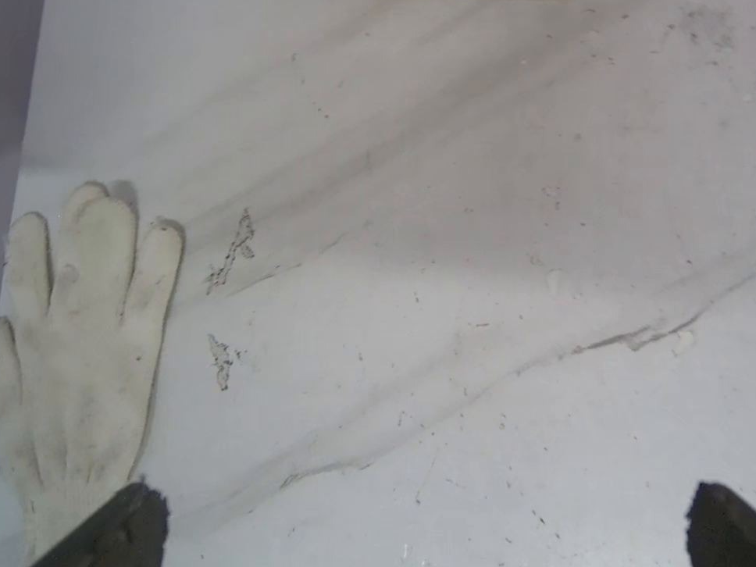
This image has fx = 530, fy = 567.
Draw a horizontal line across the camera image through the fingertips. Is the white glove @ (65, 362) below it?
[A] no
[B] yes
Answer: [A] no
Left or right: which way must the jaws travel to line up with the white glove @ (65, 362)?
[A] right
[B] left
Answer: [B] left
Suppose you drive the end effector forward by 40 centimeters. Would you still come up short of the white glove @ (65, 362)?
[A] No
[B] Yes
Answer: [A] No
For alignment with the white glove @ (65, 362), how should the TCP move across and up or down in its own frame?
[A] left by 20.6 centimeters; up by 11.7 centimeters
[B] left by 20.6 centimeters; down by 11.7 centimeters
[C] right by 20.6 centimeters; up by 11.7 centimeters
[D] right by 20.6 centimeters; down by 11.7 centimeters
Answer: [B] left by 20.6 centimeters; down by 11.7 centimeters
